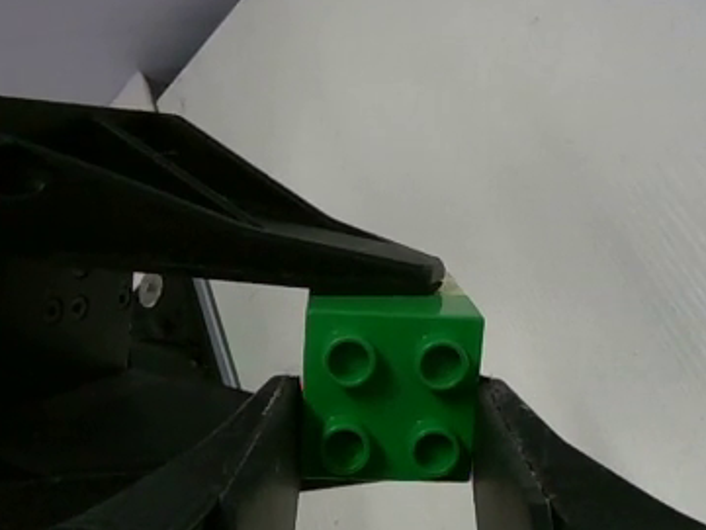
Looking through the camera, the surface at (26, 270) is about 15.7 centimetres away.
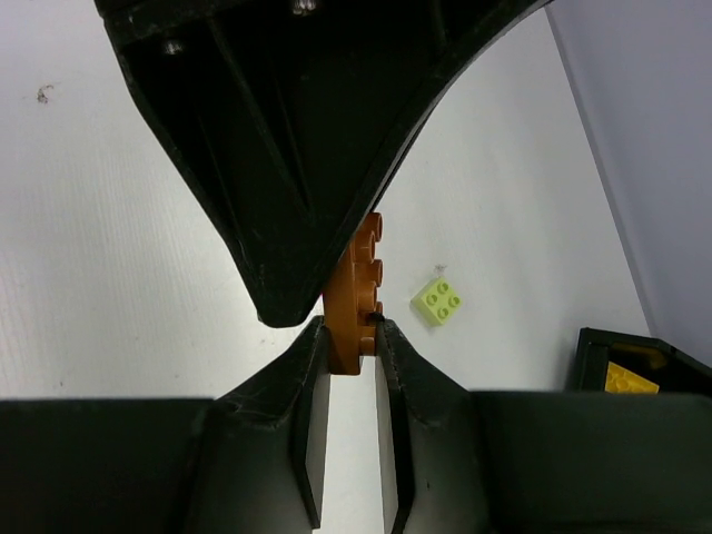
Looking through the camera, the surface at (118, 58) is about 8.3 centimetres away.
